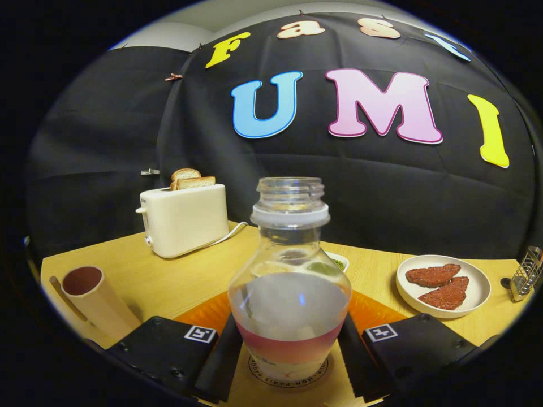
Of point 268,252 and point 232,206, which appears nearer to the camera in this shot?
point 268,252

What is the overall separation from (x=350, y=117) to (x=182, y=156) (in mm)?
818

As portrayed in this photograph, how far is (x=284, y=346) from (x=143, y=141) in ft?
3.961

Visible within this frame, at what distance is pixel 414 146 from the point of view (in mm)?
366

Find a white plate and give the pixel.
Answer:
(482, 282)

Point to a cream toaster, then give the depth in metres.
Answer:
(185, 221), 0.394 metres

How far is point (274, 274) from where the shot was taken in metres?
0.080

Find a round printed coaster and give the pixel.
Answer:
(265, 378)

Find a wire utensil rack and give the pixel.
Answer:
(528, 271)

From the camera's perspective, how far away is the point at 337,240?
53.4 centimetres

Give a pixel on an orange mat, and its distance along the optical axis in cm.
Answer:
[205,314], 9.0 cm

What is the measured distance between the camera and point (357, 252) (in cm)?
34.7

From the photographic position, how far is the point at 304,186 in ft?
0.263

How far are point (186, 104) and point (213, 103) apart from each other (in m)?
0.259

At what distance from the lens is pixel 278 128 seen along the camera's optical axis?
57.5 centimetres

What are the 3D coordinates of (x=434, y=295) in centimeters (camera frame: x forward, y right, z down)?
(15.2, 22.8, 15.1)

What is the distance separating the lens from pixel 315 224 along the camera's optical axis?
79 mm

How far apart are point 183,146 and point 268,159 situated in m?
0.556

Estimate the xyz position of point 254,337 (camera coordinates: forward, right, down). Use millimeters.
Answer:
(72, -12, 79)

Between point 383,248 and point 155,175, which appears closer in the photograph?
point 383,248

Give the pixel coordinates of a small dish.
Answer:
[340, 262]

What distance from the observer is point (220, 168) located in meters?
0.740

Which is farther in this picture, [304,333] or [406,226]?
[406,226]
